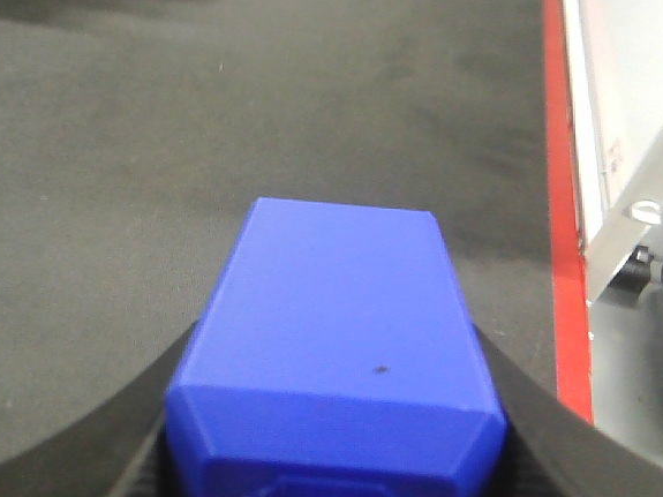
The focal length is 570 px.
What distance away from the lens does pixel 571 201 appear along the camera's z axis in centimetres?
66.9

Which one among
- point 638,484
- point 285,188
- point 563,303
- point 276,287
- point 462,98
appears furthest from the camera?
point 462,98

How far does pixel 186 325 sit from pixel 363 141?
0.327 m

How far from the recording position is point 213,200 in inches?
25.49

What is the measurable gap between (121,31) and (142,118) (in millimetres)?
213

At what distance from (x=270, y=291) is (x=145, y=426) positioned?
31mm

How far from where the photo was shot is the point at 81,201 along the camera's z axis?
0.638m

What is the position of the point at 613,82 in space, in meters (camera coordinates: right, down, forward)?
(0.338, -0.199, 0.677)

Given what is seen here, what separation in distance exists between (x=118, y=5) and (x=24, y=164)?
369 mm

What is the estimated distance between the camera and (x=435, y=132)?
29.03 inches

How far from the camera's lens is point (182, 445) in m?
0.081

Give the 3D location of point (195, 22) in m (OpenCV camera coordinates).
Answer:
(-0.212, -0.352, 0.878)

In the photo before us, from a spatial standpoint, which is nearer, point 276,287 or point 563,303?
point 276,287

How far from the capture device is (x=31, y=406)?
0.492m

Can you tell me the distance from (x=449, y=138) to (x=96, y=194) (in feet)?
1.419

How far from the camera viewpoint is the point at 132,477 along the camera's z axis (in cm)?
7.2

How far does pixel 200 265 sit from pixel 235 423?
0.524 meters

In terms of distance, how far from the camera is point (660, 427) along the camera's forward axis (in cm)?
134.1

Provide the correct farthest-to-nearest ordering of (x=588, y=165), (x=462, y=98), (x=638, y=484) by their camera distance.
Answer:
(x=462, y=98) > (x=588, y=165) > (x=638, y=484)

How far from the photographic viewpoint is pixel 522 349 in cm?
54.0

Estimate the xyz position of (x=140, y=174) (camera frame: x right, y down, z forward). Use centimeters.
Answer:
(-22.4, -8.7, 66.7)

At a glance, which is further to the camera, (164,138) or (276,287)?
(164,138)

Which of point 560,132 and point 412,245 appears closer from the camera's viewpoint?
point 412,245
